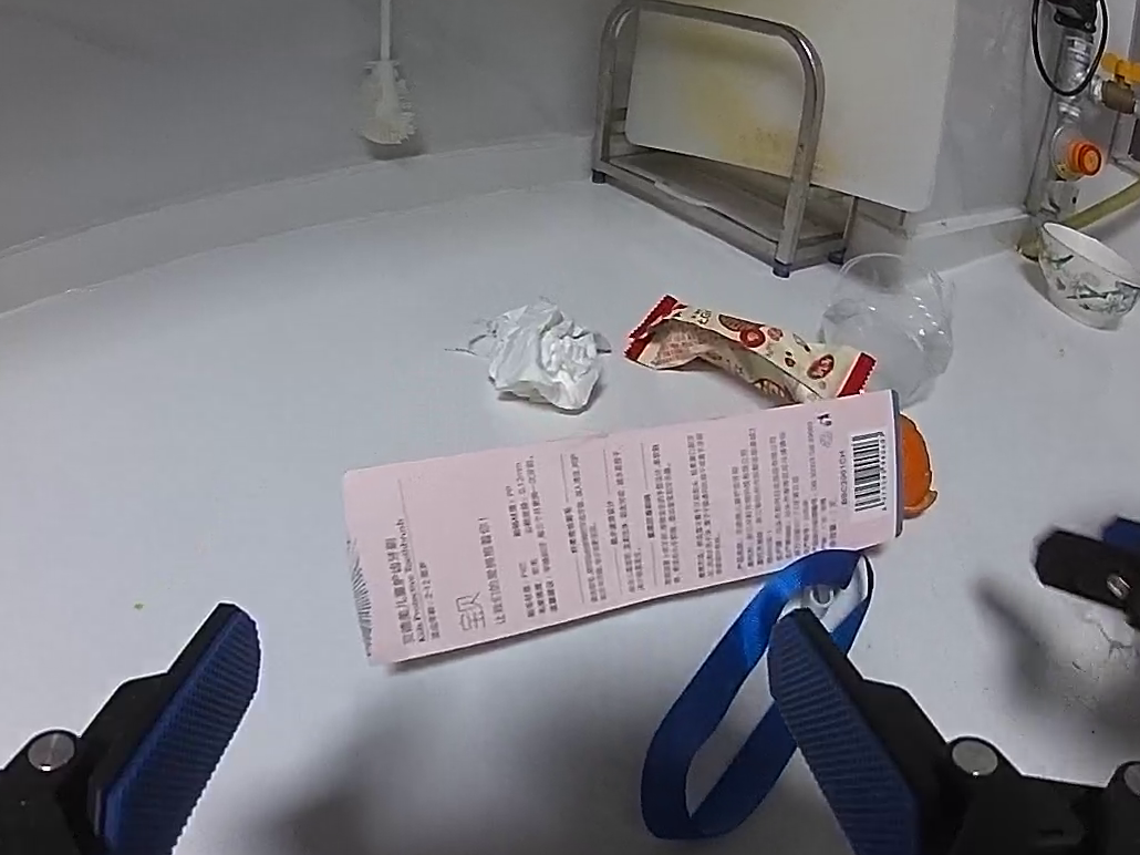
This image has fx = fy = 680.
Which is it for the printed card seen at (619,532) to reach the snack wrapper seen at (742,348): farther from the camera, or closer to it?
Answer:
Farther.
right or left: where does the crumpled tissue seen at (541,354) have to go to get to the snack wrapper seen at (742,348)?
Answer:
Right.
Looking at the gripper camera image, is the printed card seen at (619,532) narrower than 10 cm? Write 1 for yes and 0 for no.
Answer:
1
